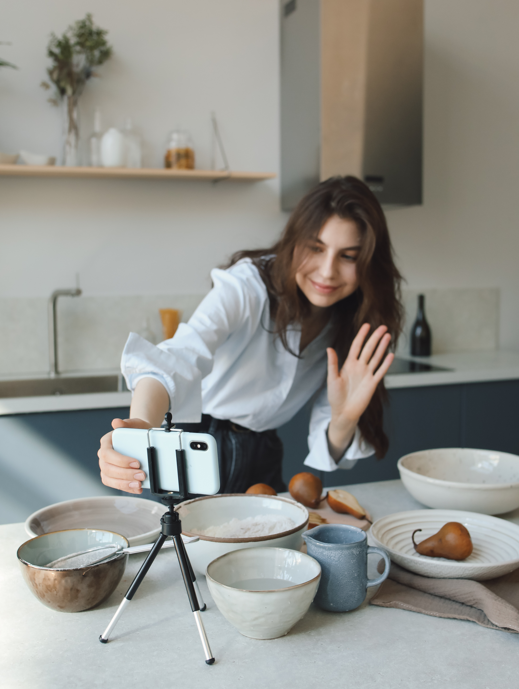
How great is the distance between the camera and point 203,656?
719 millimetres

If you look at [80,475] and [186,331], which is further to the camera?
[80,475]

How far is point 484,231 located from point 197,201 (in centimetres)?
158

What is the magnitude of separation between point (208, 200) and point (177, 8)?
0.81 meters

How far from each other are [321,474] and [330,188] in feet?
4.31

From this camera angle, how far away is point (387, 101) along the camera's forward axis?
8.43 feet

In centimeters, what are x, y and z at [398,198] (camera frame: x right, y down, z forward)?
(59, -62, 265)

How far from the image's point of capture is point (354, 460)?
4.95 ft

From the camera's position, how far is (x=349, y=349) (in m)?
1.56

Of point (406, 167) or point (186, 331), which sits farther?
point (406, 167)

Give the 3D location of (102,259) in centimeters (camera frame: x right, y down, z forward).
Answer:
(-67, -36, 265)

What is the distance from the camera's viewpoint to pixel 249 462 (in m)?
1.57

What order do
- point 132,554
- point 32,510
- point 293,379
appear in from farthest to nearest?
point 32,510 > point 293,379 > point 132,554

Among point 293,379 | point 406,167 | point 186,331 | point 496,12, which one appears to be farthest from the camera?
point 496,12

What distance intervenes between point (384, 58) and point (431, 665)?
2.40 metres

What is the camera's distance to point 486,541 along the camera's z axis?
0.99 meters

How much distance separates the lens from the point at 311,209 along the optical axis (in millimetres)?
1377

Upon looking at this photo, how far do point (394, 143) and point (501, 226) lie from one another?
1.08 meters

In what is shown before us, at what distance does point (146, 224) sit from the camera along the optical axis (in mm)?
2694

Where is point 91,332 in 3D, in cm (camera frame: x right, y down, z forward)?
(-71, -5, 263)

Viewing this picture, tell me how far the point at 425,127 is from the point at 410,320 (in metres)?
0.97

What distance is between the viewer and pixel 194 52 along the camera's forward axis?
2.69m

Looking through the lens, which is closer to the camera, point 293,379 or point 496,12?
point 293,379
